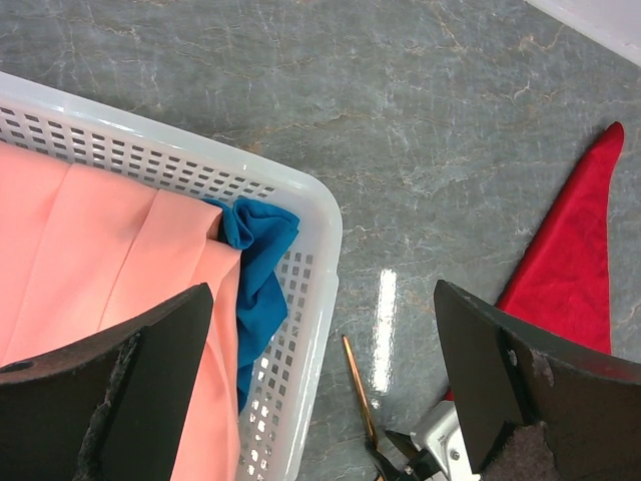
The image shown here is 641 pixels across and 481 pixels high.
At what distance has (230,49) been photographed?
1.114 feet

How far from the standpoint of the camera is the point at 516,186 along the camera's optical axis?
0.509 meters

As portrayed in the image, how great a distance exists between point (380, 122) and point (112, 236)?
28.8 centimetres

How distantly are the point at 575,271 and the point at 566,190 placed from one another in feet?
0.388

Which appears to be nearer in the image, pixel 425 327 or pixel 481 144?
pixel 425 327

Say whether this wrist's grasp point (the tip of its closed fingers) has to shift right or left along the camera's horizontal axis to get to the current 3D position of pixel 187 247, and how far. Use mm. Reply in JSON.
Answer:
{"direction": "left", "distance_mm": 81}

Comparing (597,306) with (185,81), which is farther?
(597,306)

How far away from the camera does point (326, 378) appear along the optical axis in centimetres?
39.0

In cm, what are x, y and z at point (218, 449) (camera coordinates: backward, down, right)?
(-25.5, 13.6, -7.1)

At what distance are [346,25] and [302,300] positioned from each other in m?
0.283

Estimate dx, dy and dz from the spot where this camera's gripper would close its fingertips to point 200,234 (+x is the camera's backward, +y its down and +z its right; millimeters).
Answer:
(-93, -23, -76)

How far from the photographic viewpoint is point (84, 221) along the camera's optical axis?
0.703 feet

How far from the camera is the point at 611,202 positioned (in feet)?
1.997

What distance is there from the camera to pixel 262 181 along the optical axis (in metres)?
0.257

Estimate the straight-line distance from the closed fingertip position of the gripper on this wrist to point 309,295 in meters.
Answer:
0.125

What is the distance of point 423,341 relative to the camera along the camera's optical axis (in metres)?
0.444

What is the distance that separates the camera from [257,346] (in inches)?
11.23

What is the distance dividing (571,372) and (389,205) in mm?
357

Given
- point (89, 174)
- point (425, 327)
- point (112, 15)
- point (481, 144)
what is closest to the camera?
point (89, 174)

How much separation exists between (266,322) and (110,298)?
0.106 metres

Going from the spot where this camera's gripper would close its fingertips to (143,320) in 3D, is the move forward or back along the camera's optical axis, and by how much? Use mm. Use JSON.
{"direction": "back", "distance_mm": 45}

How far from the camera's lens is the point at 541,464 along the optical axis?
77mm

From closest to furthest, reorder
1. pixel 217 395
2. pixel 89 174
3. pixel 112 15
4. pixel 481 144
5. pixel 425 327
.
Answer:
pixel 89 174
pixel 217 395
pixel 112 15
pixel 425 327
pixel 481 144

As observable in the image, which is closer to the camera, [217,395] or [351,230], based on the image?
[217,395]

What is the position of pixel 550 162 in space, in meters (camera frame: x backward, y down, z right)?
(-0.539, -0.109, 0.309)

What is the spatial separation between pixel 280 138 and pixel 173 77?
0.101 meters

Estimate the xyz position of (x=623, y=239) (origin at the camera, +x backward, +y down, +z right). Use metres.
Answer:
(-0.628, -0.003, 0.480)
